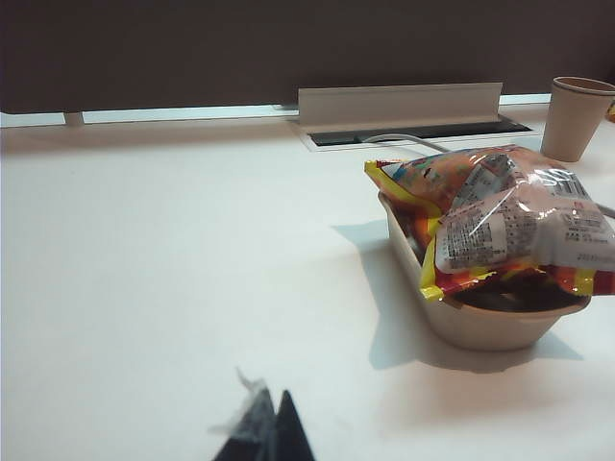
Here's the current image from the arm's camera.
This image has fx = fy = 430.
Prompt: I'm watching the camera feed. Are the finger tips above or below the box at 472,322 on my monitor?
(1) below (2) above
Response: (1)

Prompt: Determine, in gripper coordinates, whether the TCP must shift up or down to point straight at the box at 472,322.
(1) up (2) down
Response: (2)

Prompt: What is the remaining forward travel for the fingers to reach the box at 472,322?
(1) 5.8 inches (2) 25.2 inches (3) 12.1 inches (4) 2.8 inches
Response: (1)

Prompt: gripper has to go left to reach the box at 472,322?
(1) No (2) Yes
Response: (1)

